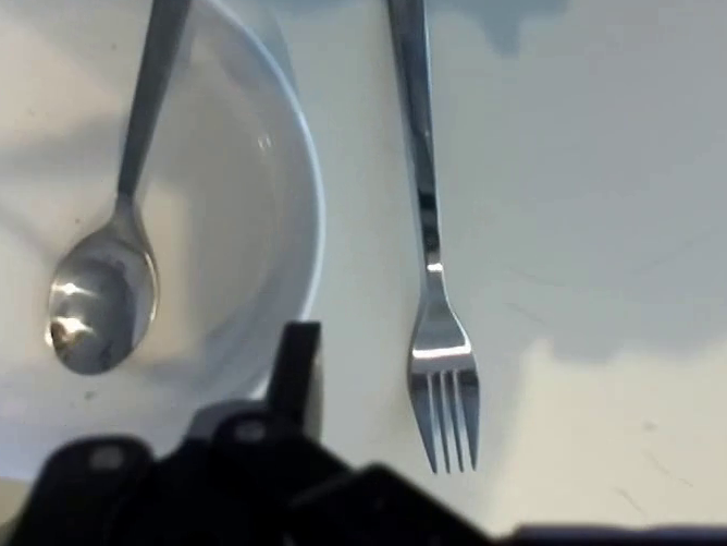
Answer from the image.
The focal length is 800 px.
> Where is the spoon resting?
The spoon is in the round white dish.
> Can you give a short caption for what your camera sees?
A metal spoon rests in a round white dish, with a metal fork lying beside it.
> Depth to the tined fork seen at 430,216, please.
0.304 m
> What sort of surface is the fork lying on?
A smooth, pale surface
